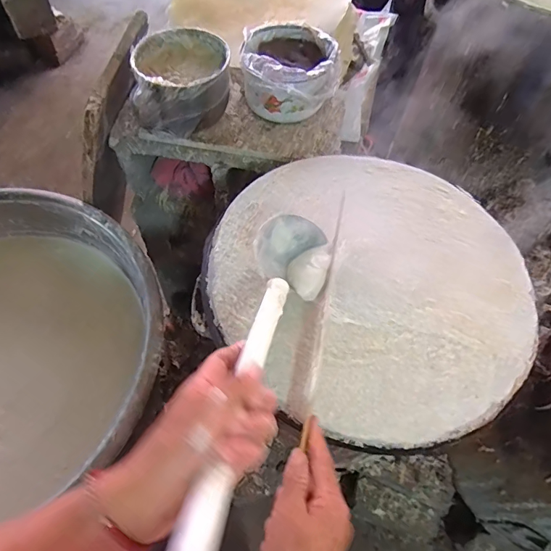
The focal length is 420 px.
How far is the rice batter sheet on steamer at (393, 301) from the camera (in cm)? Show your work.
Endpoints: (201, 299), (534, 299)
True size ≈ 39.0 cm
Size in pixels = 534 - 201 = 333 px
Distance = focal length · true size / size in pixels = 420 · 39.0 / 333 = 49.2 cm
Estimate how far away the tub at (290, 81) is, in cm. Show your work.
Endpoints: (290, 22), (290, 123)
True size ≈ 16.3 cm
Size in pixels = 123 - 22 = 101 px
Distance = focal length · true size / size in pixels = 420 · 16.3 / 101 = 67.8 cm
